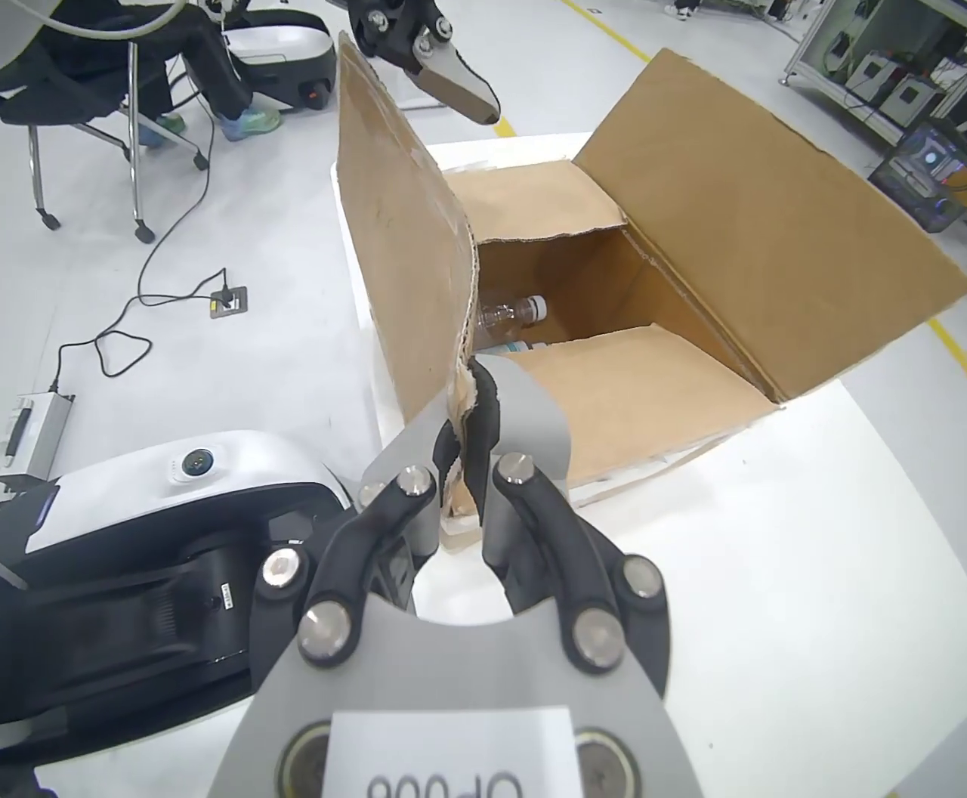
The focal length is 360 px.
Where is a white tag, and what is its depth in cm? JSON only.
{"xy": [502, 752], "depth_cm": 4.4}
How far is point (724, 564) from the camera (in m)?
0.34
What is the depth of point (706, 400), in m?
0.24
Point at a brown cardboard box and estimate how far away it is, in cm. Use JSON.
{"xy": [710, 264], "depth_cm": 26.5}
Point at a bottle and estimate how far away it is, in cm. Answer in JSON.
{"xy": [502, 323], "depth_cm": 43.0}
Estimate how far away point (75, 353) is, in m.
1.08
